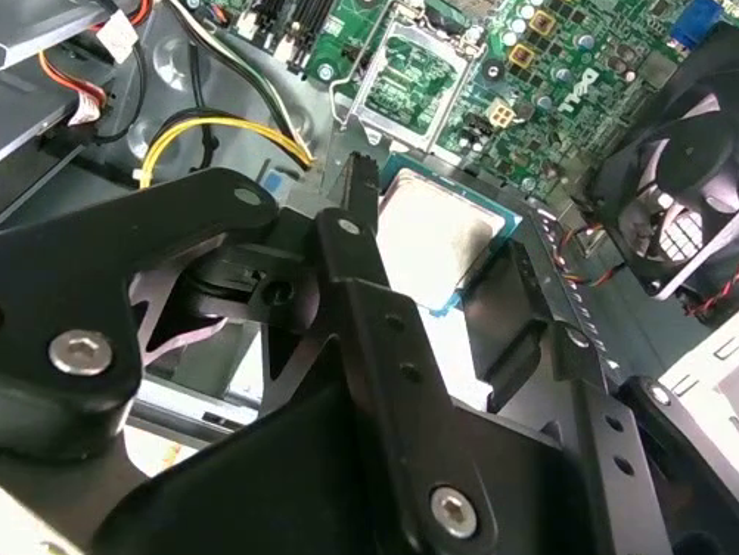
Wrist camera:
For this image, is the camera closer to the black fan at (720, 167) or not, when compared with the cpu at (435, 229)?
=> No.
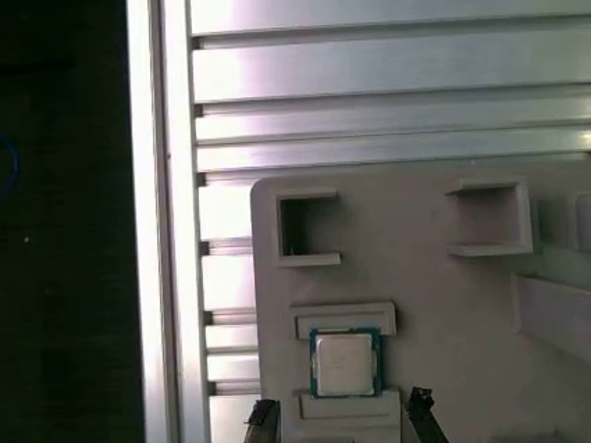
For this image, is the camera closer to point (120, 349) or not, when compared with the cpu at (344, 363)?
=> No.
